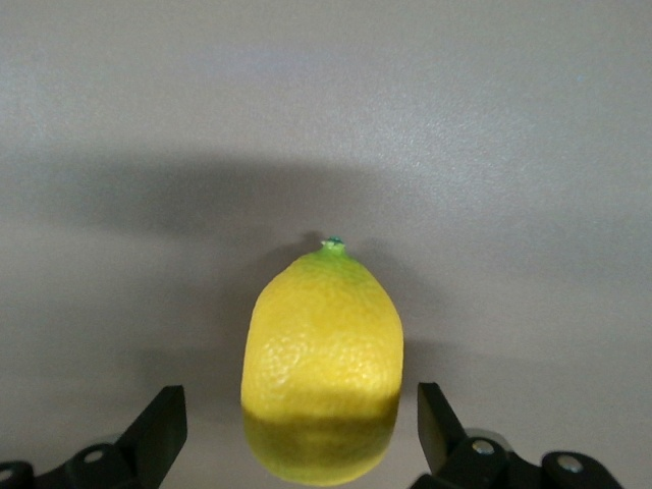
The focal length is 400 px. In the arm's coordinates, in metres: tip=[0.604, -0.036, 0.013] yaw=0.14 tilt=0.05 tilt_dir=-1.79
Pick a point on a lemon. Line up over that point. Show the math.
Lemon: pixel (322, 371)
Spot straight below the gripper: (302, 389)
Offset right in the image ≈ 0.009 m
Offset up in the image ≈ 0.029 m
Image right, in the arm's axes = (cos(yaw), sin(yaw)) = (cos(0.14), sin(0.14)) = (0.990, 0.140)
Image up, in the arm's axes = (-sin(yaw), cos(yaw)) = (-0.140, 0.990)
Move = offset right × image right + offset up × image up = 0.009 × (0.990, 0.140) + 0.029 × (-0.140, 0.990) = (0.005, 0.030) m
Target = tip + move = (0.604, -0.036) + (0.005, 0.030) = (0.609, -0.006) m
Distance to move = √(0.005² + 0.030²) = 0.030 m
Lined up to begin with (within 0.02 m)? 0.030 ≥ 0.02, so no
